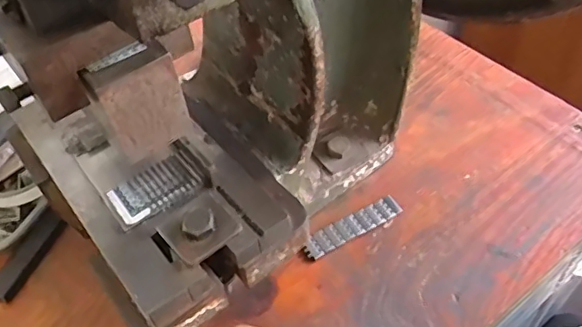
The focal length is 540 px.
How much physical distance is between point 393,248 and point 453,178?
3.66 inches

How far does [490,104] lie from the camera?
0.53 m

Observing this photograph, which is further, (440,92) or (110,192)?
(440,92)

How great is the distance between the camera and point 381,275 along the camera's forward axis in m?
0.41

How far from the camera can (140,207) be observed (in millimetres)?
339

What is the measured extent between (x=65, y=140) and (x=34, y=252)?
4.49 inches

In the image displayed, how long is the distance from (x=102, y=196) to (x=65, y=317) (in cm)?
11.9

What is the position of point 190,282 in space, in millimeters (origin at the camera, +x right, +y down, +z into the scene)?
(-58, 69, 308)

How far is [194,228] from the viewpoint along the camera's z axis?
0.32 metres

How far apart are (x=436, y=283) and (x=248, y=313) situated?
0.14 m

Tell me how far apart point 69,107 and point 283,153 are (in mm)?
165

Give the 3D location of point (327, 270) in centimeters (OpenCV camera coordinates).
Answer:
(2.8, 8.2, 41.3)

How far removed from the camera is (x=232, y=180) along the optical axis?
35.3 centimetres

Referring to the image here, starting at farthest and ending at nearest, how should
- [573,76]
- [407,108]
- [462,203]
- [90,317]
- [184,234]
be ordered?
1. [573,76]
2. [407,108]
3. [462,203]
4. [90,317]
5. [184,234]

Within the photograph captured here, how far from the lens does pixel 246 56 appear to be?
39.4cm

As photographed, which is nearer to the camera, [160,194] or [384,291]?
[160,194]

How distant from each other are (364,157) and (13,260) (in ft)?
0.99

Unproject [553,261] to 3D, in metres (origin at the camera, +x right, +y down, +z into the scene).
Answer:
(0.200, 0.075, 0.408)

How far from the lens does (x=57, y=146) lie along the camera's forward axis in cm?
38.1

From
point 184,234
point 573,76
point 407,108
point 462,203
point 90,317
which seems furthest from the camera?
point 573,76

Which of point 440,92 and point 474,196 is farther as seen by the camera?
point 440,92

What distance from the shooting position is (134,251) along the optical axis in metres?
0.32

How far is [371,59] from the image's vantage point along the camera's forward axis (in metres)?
0.45
